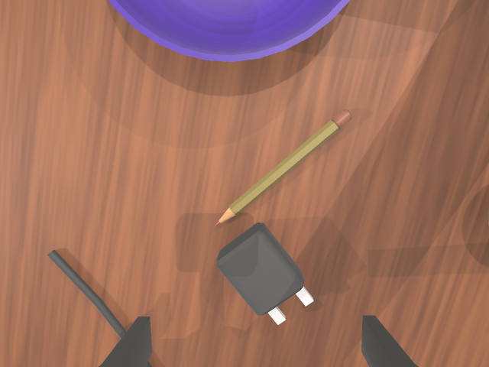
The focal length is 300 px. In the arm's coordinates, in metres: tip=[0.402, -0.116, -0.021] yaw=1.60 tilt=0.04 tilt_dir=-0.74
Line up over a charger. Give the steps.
Charger: pixel (262, 271)
Going straight down, the gripper lands at: (256, 290)
Error right in the image ≈ 0.003 m
Error up in the image ≈ 0.012 m
Image right, in the arm's axes = (cos(yaw), sin(yaw)) = (cos(1.60), sin(1.60)) = (-0.029, 1.000)
Image up, in the arm's axes = (-sin(yaw), cos(yaw)) = (-1.000, -0.029)
Move = error right · image right + error up · image up = 0.003 · (-0.029, 1.000) + 0.012 · (-1.000, -0.029) = (-0.012, 0.003) m
New position = tip + move = (0.402, -0.116) + (-0.012, 0.003) = (0.390, -0.113) m
Length of the move = √((-0.012)² + 0.003²) = 0.012 m
Lined up already (within 0.02 m)? 0.012 < 0.02, so yes
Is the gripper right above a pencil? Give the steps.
Pencil: pixel (287, 164)
Going straight down, the gripper lands at: (256, 290)
Error right in the image ≈ 0.020 m
Error up in the image ≈ 0.073 m
Image right, in the arm's axes = (cos(yaw), sin(yaw)) = (cos(1.60), sin(1.60)) = (-0.029, 1.000)
Image up, in the arm's axes = (-sin(yaw), cos(yaw)) = (-1.000, -0.029)
Move = error right · image right + error up · image up = 0.020 · (-0.029, 1.000) + 0.073 · (-1.000, -0.029) = (-0.074, 0.018) m
New position = tip + move = (0.402, -0.116) + (-0.074, 0.018) = (0.328, -0.098) m
Length of the move = √((-0.074)² + 0.018²) = 0.076 m
Lined up (within 0.02 m)? 0.076 ≥ 0.02, so no
